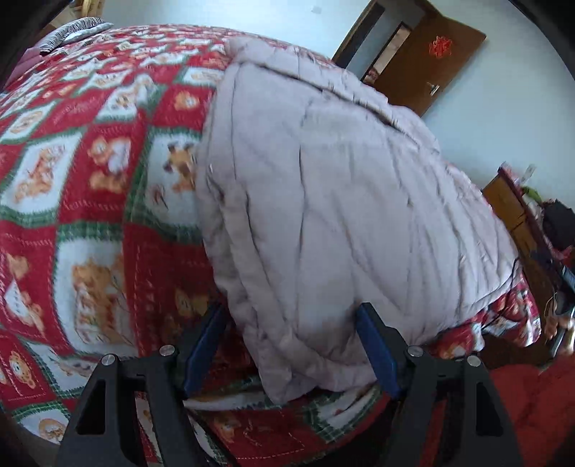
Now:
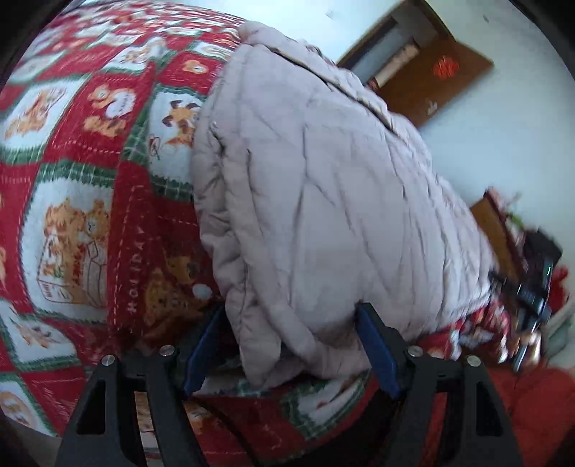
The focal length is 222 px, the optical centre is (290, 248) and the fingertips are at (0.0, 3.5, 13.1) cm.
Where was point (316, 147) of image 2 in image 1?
[314, 171]
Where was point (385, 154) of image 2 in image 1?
[386, 161]
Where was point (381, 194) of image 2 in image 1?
[383, 208]
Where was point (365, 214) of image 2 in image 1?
[368, 234]
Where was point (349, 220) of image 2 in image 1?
[352, 244]
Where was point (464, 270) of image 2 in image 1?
[481, 261]
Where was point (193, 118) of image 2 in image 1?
[191, 160]
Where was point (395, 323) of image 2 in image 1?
[407, 332]
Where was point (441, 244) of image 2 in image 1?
[453, 240]
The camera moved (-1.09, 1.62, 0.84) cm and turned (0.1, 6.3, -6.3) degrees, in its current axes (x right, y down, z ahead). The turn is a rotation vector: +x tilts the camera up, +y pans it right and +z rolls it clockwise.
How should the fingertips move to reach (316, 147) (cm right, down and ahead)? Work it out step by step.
Match in image 1: (314, 171)
Lens distortion: too large to triangulate
Estimated depth ≈ 12.7 cm
Right of the camera ≈ 1.6 cm
Down from the camera ≈ -6.2 cm
Offset = (right, down, depth) − fingertips = (1.6, -6.2, 12.7) − (0.0, 3.5, 13.1) = (1.6, -9.7, -0.4) cm
Would closing now pinch that exact spot? no
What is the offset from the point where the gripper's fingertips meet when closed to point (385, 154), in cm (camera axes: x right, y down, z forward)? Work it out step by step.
Match in image 1: (386, 161)
Lens distortion: too large to triangulate
Estimated depth ≈ 18.1 cm
Right of the camera ≈ 8.9 cm
Down from the camera ≈ -8.8 cm
Offset = (right, down, depth) − fingertips = (8.9, -8.8, 18.1) − (0.0, 3.5, 13.1) = (8.9, -12.3, 5.0) cm
Would closing now pinch that exact spot? no
